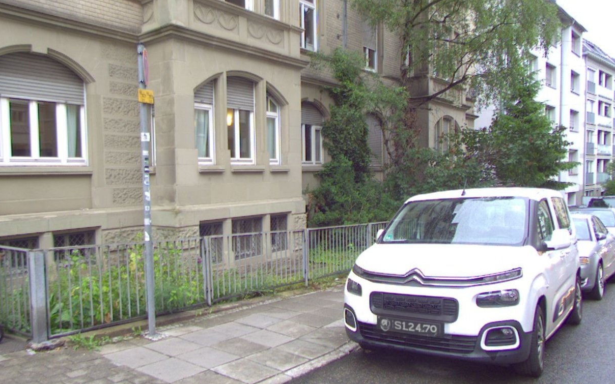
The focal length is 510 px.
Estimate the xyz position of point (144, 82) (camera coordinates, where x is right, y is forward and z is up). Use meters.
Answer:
(-1.82, 5.49, 1.19)

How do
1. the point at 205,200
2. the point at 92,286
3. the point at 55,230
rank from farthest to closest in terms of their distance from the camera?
1. the point at 205,200
2. the point at 55,230
3. the point at 92,286

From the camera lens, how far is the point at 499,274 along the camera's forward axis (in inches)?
187

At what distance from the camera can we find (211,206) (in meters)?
10.1

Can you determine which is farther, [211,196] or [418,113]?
[418,113]

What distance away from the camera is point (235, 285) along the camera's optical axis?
26.7 ft

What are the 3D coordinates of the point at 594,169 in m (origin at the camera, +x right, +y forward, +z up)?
(27.27, 53.26, 2.09)

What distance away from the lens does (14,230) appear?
767 cm

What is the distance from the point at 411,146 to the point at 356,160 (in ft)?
5.65

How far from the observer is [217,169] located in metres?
10.2

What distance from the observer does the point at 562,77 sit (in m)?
40.1

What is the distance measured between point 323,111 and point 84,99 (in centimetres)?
842

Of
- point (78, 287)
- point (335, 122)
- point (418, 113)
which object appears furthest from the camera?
point (418, 113)

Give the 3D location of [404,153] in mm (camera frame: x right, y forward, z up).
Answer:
(2985, 16549, 1158)

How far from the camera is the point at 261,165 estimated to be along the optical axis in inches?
450

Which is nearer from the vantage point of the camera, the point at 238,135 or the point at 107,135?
the point at 107,135

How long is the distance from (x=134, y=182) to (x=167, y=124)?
1344 mm

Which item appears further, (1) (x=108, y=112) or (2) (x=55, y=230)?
(1) (x=108, y=112)

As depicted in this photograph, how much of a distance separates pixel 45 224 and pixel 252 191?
455 cm

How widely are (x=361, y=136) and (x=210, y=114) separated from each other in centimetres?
778

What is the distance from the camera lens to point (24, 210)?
313 inches

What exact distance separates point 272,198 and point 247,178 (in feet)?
3.22

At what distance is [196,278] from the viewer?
7133mm
